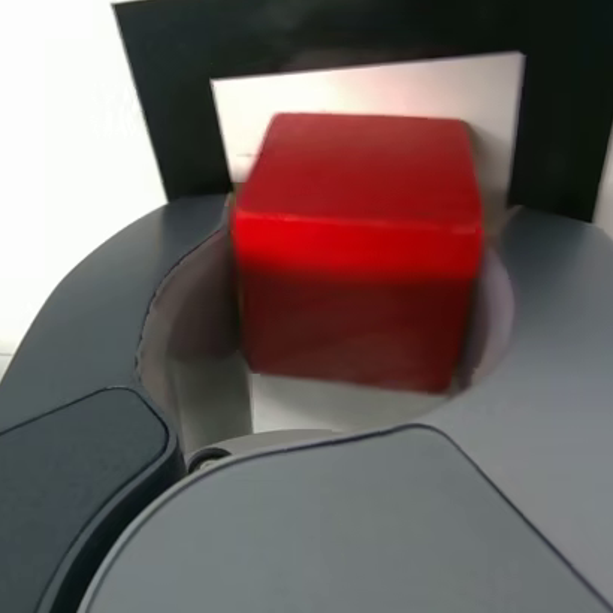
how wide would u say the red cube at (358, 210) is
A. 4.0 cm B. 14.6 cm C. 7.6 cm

A

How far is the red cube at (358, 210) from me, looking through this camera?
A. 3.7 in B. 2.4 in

A

